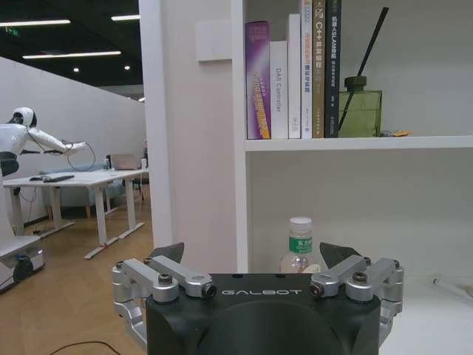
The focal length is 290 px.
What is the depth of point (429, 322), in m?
0.54
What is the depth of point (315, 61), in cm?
49.2
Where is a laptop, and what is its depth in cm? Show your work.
Location: (122, 162)
Edge pixels: (111, 161), (137, 161)
Size in pixels = 137 - 111 = 26 px
Actual size ≈ 40.1 cm
Distance = focal length × actual size / size in pixels = 290 × 40.1 / 26 = 447.3 cm
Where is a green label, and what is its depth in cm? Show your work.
Location: (298, 245)
Edge pixels: (289, 245), (311, 245)
Size in pixels = 311 - 289 = 22 px
Actual size ≈ 3.8 cm
Distance = focal length × actual size / size in pixels = 290 × 3.8 / 22 = 50.1 cm
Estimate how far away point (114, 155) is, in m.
4.38
